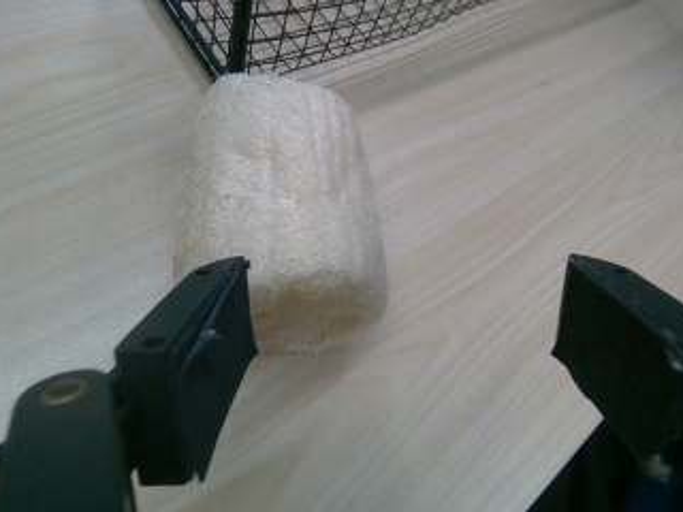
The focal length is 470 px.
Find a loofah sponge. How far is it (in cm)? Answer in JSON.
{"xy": [276, 208], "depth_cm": 12.6}
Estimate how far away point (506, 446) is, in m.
0.185
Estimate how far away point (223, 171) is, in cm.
13.3
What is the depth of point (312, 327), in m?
0.144
